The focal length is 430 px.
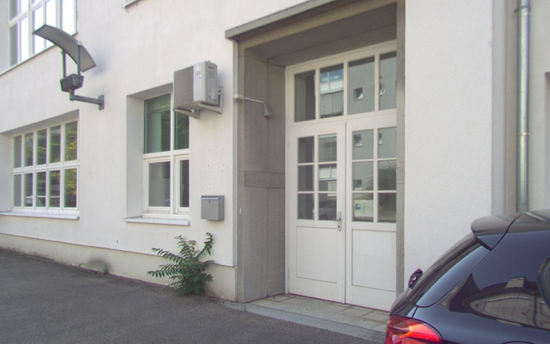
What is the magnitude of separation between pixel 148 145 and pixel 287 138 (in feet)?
10.0

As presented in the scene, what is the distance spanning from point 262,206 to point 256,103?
1367mm

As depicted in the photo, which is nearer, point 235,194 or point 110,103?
point 235,194

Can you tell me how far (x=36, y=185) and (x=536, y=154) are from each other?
1089 centimetres

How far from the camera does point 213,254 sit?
5846 mm

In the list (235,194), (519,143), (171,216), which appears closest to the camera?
(519,143)

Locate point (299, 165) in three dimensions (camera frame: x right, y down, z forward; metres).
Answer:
(0.34, -0.09, 6.10)

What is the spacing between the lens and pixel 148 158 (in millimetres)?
7623

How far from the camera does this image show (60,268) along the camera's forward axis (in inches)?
337

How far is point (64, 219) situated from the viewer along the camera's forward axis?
8971 mm

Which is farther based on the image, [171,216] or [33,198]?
[33,198]

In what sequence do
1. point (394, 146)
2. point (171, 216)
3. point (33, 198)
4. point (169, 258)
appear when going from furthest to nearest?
point (33, 198) → point (394, 146) → point (171, 216) → point (169, 258)

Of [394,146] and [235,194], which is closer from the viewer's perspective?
[235,194]

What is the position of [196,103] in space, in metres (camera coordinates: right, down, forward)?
(-1.05, -0.89, 5.75)

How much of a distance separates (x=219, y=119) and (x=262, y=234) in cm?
163

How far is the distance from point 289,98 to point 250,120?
779mm

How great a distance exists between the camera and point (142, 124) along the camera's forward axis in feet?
25.1

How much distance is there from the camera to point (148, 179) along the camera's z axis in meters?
7.64

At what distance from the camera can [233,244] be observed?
5632 millimetres

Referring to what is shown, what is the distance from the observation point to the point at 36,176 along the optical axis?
10.9m

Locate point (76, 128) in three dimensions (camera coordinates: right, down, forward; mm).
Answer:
(-4572, -966, 9930)

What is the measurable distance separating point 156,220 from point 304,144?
2613 mm

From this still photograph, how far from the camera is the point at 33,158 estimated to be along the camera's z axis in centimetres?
1089
